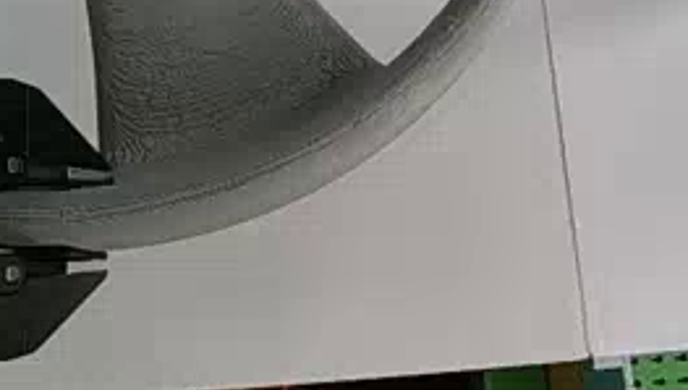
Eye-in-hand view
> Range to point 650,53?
Approx. 15.6 in.
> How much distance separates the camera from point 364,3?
Approx. 16.7 in.
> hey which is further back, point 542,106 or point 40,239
Point 542,106.
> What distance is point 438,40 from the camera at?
Approx. 5.7 in.
